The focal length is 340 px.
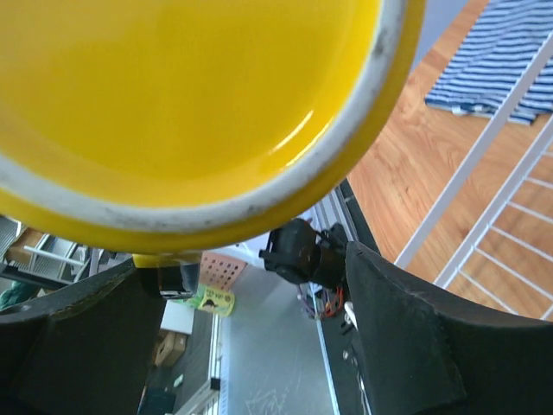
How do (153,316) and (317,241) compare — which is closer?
(153,316)

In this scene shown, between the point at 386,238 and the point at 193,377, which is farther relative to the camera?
the point at 193,377

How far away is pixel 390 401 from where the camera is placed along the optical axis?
0.092 m

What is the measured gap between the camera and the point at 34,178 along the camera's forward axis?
4.6 cm

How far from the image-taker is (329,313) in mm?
540

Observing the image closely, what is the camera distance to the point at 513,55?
418mm

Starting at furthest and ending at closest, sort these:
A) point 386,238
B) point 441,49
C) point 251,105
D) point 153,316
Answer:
point 441,49 → point 386,238 → point 153,316 → point 251,105

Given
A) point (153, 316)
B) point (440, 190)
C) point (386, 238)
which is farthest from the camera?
point (386, 238)

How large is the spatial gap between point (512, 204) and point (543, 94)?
14.9 centimetres

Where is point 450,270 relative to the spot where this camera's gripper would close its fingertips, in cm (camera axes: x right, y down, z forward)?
(18.4, 4.6, 18.6)

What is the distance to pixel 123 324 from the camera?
0.320ft

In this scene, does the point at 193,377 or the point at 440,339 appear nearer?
the point at 440,339

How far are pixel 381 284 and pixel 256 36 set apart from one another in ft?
0.252

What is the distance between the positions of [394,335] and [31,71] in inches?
3.74

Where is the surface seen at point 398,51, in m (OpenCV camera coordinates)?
(0.019, -0.023, 0.050)

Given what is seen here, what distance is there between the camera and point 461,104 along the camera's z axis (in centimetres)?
45.7

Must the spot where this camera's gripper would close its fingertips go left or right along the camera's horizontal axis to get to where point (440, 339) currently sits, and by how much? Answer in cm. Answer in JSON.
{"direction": "right", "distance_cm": 3.9}

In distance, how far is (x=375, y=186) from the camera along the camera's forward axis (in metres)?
0.582

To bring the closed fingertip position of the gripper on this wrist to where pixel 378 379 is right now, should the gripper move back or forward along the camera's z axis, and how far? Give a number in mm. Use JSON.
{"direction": "back", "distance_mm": 46}

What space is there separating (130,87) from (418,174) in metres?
0.509

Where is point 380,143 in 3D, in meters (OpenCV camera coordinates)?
(0.196, -0.113, 0.617)

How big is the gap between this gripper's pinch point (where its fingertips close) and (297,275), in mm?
353

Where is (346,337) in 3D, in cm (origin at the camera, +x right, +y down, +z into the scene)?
(10.7, 19.4, 49.1)

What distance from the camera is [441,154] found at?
474mm

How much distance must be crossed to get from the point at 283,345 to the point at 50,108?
64.6cm

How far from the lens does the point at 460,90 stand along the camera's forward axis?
1.560 ft

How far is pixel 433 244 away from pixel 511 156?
0.438 feet
